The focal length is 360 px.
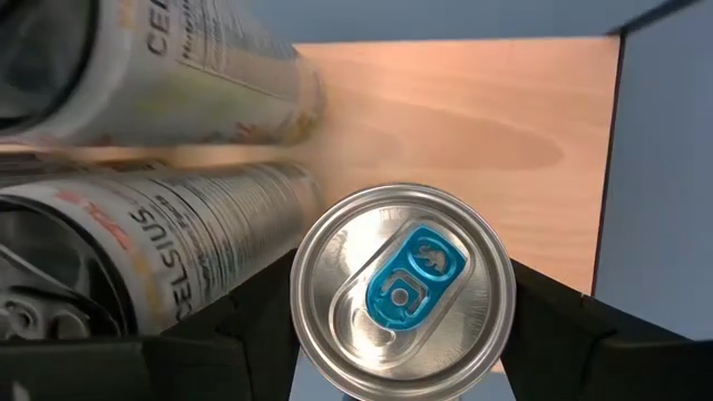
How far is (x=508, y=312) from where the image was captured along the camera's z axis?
81 mm

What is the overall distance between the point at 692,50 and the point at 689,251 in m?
0.147

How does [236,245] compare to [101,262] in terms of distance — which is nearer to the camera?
[101,262]

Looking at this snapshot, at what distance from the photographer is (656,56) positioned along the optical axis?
0.261 metres

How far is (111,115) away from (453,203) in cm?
7.9

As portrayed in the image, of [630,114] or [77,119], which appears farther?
[630,114]

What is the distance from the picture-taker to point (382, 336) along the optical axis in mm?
84

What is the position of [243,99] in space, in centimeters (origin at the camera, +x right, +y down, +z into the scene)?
(-4.0, -3.7, 12.5)

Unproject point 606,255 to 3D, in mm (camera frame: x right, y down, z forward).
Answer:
(193, 39, 280)

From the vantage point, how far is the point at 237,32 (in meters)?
0.115

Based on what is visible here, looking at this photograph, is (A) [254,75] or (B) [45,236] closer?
(B) [45,236]

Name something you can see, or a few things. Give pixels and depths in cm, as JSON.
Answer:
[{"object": "silver canned beverage", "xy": [402, 292], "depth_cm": 8.3}, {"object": "held can", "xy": [167, 233], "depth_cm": 8.7}]

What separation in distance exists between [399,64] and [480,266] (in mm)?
164

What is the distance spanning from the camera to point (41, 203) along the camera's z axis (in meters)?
0.069

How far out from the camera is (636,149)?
269mm

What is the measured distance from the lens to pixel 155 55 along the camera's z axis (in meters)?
0.079

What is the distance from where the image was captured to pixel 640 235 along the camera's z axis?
27.5 centimetres

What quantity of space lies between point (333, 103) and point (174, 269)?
0.163 meters
